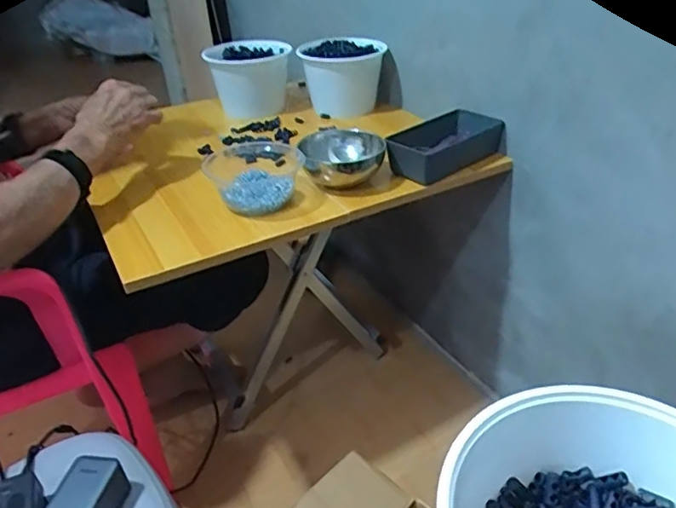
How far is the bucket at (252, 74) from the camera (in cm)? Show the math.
Edges: (201, 52), (291, 52)
True size ~ 17.4 cm
Apparent size = 291 - 201 = 90 px
Focal length ~ 560 px
Distance = focal length * true size / apparent size = 560 * 17.4 / 90 = 108.3 cm
